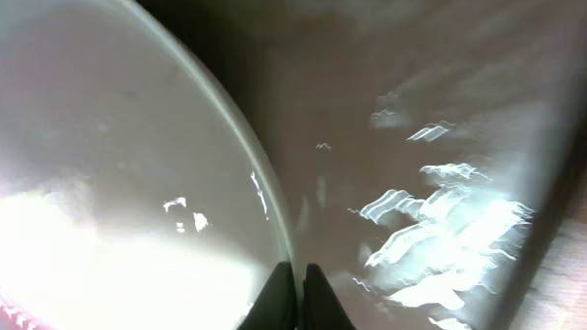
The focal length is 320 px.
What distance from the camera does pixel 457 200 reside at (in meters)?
0.12

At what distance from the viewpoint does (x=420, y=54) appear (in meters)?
0.10

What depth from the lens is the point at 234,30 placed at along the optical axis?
0.343 feet

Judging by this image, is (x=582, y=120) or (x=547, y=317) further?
(x=547, y=317)

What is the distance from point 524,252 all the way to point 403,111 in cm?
7.7

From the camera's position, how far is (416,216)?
0.12 meters

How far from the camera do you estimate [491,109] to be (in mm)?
105

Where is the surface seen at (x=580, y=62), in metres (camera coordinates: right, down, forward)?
(0.090, -0.032, 0.097)

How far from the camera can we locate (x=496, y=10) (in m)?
0.09

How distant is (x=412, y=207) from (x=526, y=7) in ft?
0.24

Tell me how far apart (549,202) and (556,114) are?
34 millimetres

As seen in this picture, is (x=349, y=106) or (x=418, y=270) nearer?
(x=349, y=106)

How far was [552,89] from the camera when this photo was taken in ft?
0.33

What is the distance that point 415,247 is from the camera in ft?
0.42

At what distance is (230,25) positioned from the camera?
10.4cm

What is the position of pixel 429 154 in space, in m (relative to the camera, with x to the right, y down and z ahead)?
(0.049, -0.004, 0.113)

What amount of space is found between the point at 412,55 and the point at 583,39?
0.168ft

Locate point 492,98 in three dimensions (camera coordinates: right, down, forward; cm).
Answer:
(6.6, -2.2, 10.4)

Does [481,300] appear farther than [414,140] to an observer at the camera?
Yes

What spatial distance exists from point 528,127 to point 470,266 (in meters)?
0.06

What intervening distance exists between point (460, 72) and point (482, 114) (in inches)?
0.66
